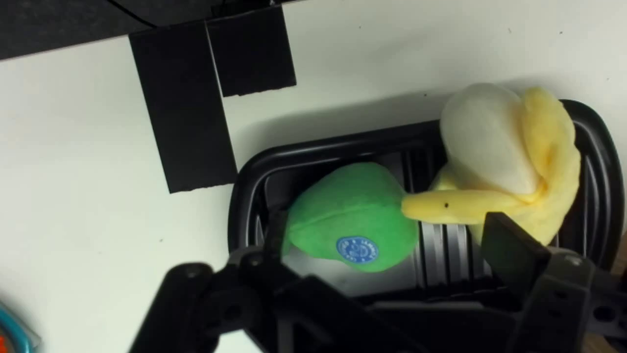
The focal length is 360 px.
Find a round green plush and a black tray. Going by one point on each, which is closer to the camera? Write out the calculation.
Round green plush: pixel (353, 215), depth ≈ 19.9 cm
Black tray: pixel (338, 147), depth ≈ 22.3 cm
Compare the depths: 19.9 < 22.3
Answer: round green plush
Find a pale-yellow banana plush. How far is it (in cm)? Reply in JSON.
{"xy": [554, 166], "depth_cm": 17.3}
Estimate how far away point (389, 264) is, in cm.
21.1
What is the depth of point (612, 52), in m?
0.24
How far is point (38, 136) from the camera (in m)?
0.24
